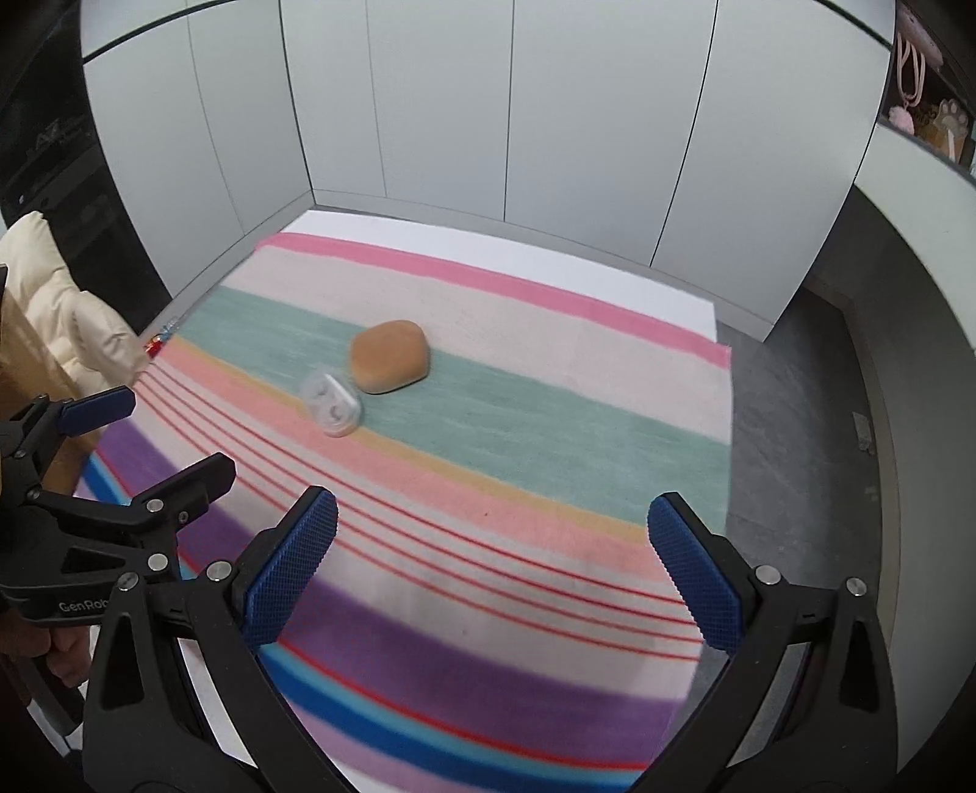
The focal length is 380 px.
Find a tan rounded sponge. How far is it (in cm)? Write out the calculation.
Pixel: (391, 354)
Edges: (350, 371), (426, 342)
Size in pixels = sqrt((426 - 350)**2 + (371 - 342)**2) = 81 px
Actual size ~ 6.3 cm
Depth = focal length * actual size / size in pixels = 380 * 6.3 / 81 = 29.6 cm
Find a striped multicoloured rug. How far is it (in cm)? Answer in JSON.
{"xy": [493, 626], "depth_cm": 18.3}
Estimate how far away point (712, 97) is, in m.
0.546
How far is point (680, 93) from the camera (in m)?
0.580
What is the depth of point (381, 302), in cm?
33.5
